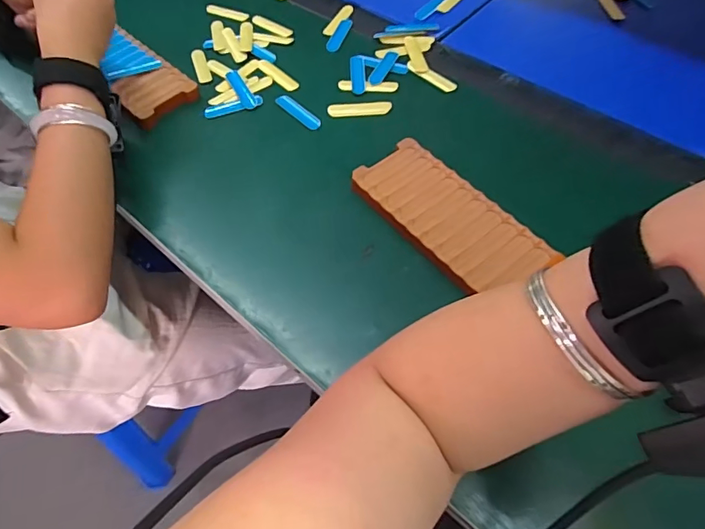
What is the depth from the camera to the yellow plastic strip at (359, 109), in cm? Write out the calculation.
Opposite edges: (327, 111), (391, 108)
Physical size across the view ≈ 6.7 cm
Apparent size = √((391 - 327)² + (111 - 108)²) = 64 px
Focal length ≈ 470 px
Depth = focal length × physical size / apparent size = 470 × 6.7 / 64 = 49.2 cm
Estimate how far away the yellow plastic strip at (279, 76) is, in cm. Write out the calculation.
Opposite edges: (258, 60), (295, 90)
Physical size across the view ≈ 5.3 cm
Apparent size = √((295 - 258)² + (90 - 60)²) = 48 px
Depth = focal length × physical size / apparent size = 470 × 5.3 / 48 = 51.9 cm
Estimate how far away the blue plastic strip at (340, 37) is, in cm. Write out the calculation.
Opposite edges: (349, 18), (329, 52)
Physical size across the view ≈ 4.6 cm
Apparent size = √((349 - 329)² + (52 - 18)²) = 39 px
Depth = focal length × physical size / apparent size = 470 × 4.6 / 39 = 55.4 cm
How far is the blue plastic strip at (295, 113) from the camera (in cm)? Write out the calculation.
Opposite edges: (278, 96), (319, 128)
Physical size across the view ≈ 5.4 cm
Apparent size = √((319 - 278)² + (128 - 96)²) = 52 px
Depth = focal length × physical size / apparent size = 470 × 5.4 / 52 = 48.8 cm
